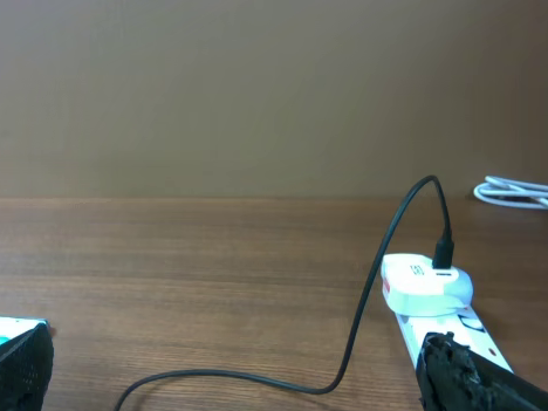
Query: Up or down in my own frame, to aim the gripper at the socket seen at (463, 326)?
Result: down
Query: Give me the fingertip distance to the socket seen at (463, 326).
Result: 11.9 inches
